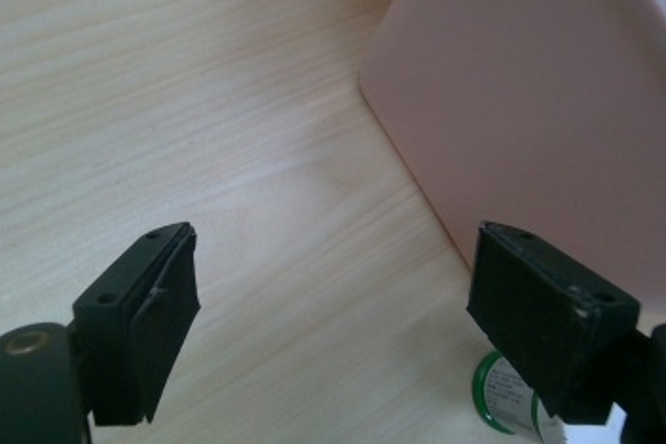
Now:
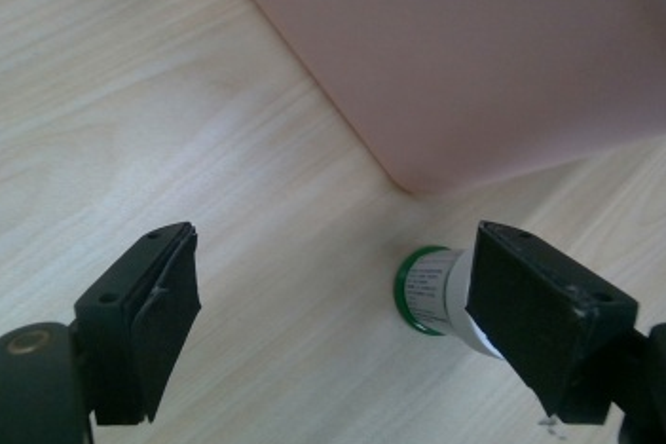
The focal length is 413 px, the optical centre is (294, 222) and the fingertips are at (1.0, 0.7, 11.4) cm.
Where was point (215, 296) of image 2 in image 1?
[316, 374]
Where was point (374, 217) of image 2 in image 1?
[458, 315]
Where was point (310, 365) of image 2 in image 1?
out of view
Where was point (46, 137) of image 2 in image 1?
[190, 216]
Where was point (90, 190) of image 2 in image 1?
[220, 267]
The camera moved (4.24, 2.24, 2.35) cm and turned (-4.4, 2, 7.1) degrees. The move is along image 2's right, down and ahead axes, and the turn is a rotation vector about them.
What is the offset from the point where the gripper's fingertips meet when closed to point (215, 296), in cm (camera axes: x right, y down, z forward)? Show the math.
Match in image 1: (316, 374)
Lens distortion: small
With the camera's turn undone = (316, 374) rotated by (4.4, -2, -7.1) degrees = (317, 336)
Parallax in x = 317 - 215 = 102 px
Pixels from centre = 317 - 294 = 23 px
Depth = (focal length * move right - pixels from centre * move ahead) / parallax = (413 * 4.24 - 23 * 2.35) / 102 = (1751.12 - 54.05) / 102 = 1697.07 / 102 = 16.6 cm
Right of the camera = (x - centre x) * depth / focal length = (215 - 294) * 16.6 / 413 = -3.2 cm
Down from the camera = (y - centre y) * depth / focal length = (296 - 222) * 16.6 / 413 = 3.0 cm
From the fingertips = (right, down, depth) - fingertips = (-3.2, 3.0, 16.6) - (1.0, 0.7, 11.4) = (-4.2, 2.3, 5.2) cm
Between the fingers? no
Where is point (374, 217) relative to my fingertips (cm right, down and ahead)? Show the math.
Match in image 1: (458, 315)
Lens distortion: small
With the camera's turn undone = (458, 315) rotated by (4.4, -2, -7.1) degrees = (448, 262)
Parallax in x = 448 - 374 = 74 px
Pixels from centre = 448 - 294 = 154 px
Depth = (focal length * move right - pixels from centre * move ahead) / parallax = (413 * 4.24 - 154 * 2.35) / 74 = (1751.12 - 361.9) / 74 = 1389.22 / 74 = 18.8 cm
Right of the camera = (x - centre x) * depth / focal length = (374 - 294) * 18.8 / 413 = 3.6 cm
Down from the camera = (y - centre y) * depth / focal length = (217 - 222) * 18.8 / 413 = -0.2 cm
From the fingertips = (right, down, depth) - fingertips = (3.6, -0.2, 18.8) - (1.0, 0.7, 11.4) = (2.6, -0.9, 7.4) cm
Between the fingers? no
